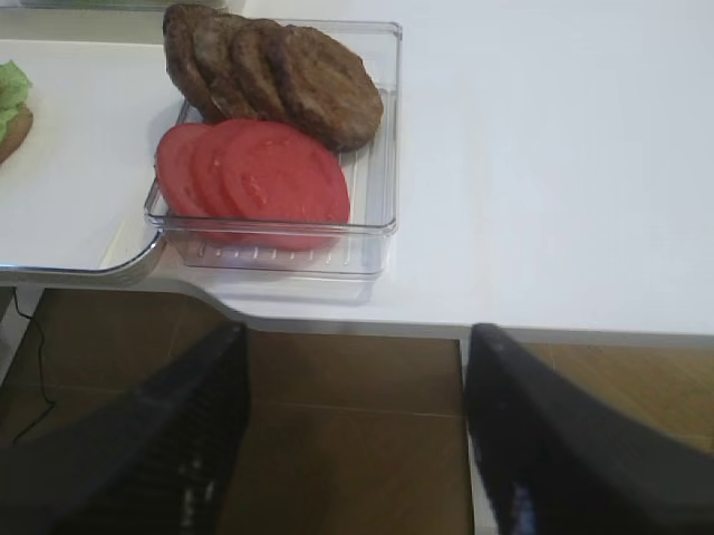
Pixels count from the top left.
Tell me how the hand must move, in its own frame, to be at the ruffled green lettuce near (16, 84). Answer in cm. 23.6 centimetres to the left, 3.5 centimetres up and 29.3 centimetres forward
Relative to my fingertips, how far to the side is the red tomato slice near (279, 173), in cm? 4.5 centimetres to the left
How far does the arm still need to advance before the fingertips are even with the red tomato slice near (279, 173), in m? 0.208 metres
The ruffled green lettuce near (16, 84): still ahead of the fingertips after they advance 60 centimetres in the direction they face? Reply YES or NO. NO
